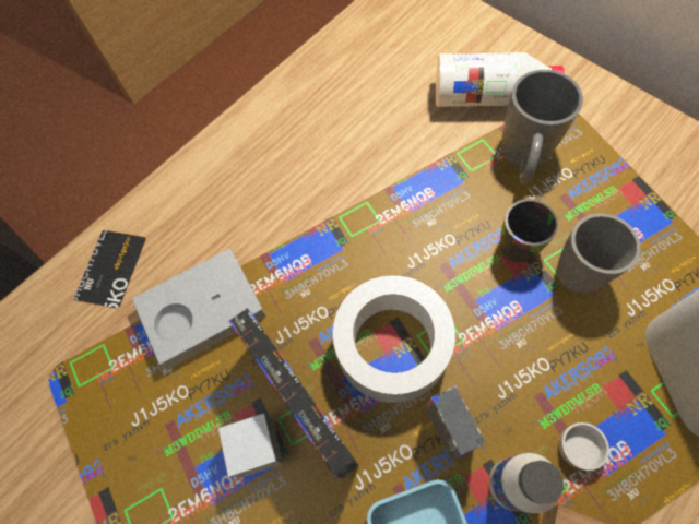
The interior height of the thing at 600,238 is 66 mm.
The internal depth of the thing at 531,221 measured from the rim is 54 mm.
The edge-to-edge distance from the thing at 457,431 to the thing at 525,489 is 22 mm.
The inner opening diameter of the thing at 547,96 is 63 mm.
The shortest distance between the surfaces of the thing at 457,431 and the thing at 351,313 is 13 mm.
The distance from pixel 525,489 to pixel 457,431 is 69 mm.
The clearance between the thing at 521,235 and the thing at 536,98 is 28 mm.
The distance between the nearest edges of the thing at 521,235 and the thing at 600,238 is 12 mm.
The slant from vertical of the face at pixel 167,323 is 90°.
